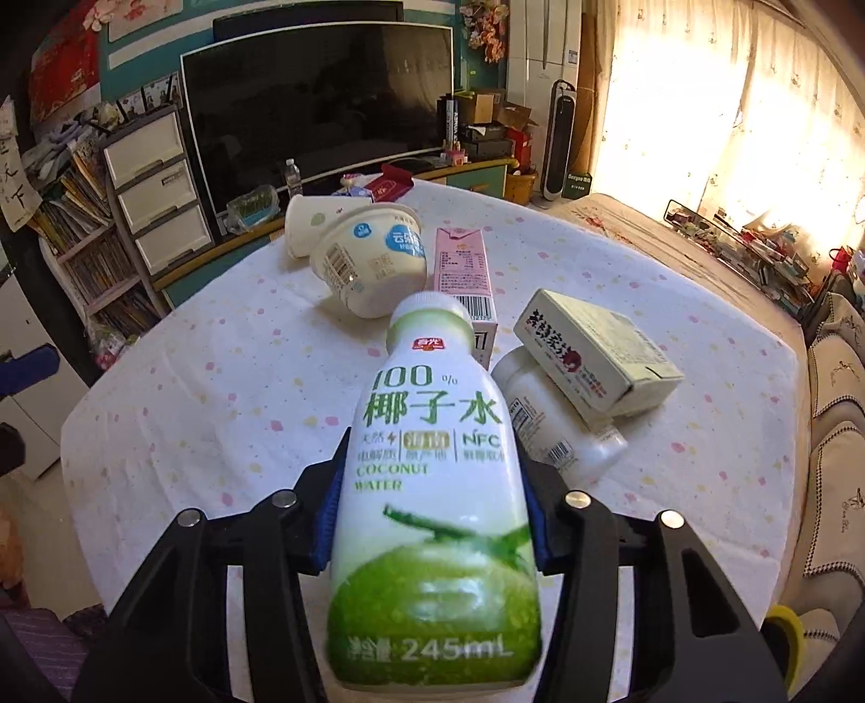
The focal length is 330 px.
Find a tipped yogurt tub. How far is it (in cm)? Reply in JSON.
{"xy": [373, 265], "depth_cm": 21.1}
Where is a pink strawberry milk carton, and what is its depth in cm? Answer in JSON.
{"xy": [465, 271], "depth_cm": 22.2}
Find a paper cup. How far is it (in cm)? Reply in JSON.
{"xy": [308, 222], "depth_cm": 28.9}
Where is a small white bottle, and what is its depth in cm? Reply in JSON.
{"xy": [557, 428], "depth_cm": 14.9}
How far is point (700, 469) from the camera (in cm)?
16.1
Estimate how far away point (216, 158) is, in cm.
103.6
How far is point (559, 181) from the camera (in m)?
2.047
